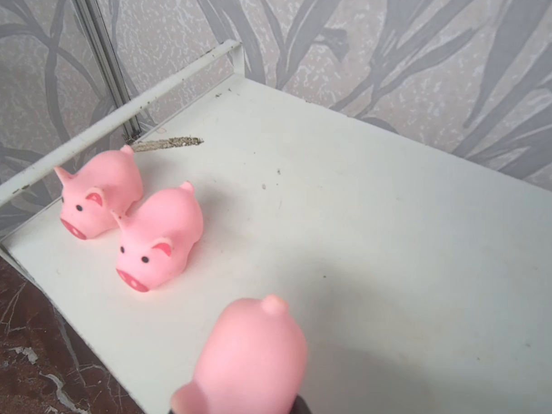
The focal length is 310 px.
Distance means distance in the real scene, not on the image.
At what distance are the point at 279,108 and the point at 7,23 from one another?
1.927 ft

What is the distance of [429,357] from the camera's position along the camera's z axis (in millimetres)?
122

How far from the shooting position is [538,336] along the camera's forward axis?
0.131m

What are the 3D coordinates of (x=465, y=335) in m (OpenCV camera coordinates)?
(0.074, 0.048, 0.129)

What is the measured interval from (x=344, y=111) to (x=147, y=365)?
1.553ft

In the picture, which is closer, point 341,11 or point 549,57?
point 549,57

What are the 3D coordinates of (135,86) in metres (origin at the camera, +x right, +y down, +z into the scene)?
(-0.333, -0.263, 0.702)

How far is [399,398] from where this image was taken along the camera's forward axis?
112 mm

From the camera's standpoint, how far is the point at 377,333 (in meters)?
0.127

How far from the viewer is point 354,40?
44.6 centimetres

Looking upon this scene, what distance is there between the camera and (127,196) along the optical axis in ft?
0.495

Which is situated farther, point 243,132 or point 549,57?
point 549,57

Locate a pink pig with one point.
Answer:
[249, 359]

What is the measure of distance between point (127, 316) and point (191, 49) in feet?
1.812

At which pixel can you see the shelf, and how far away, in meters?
(424,241), 0.158 meters

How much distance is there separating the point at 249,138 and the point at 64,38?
62.2cm

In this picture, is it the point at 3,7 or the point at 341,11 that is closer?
the point at 341,11

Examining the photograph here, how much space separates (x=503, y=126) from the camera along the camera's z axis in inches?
17.01

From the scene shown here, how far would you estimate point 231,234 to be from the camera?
15.5cm
